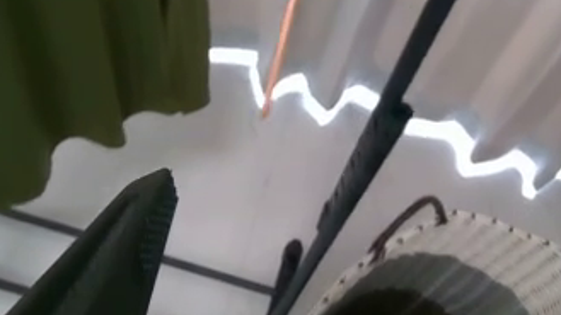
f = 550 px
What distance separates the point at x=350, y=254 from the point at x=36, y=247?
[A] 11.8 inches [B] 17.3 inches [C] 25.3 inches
[C] 25.3 inches

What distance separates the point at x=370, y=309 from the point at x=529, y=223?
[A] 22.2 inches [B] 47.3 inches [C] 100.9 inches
[A] 22.2 inches

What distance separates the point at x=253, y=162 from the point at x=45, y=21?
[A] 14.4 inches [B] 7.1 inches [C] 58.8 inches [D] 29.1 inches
[D] 29.1 inches

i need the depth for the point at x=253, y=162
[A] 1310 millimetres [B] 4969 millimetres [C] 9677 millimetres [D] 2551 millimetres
[A] 1310 millimetres

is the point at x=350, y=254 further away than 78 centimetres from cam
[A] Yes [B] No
[A] Yes

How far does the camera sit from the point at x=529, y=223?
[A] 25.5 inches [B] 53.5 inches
[B] 53.5 inches

